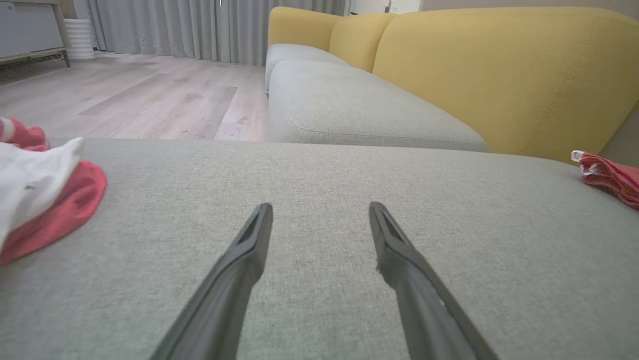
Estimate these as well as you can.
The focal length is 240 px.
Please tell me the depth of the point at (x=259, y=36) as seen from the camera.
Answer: 3.069 meters.
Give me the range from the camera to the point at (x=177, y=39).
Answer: 2.912 meters.
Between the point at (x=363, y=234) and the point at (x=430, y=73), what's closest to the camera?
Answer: The point at (x=363, y=234).
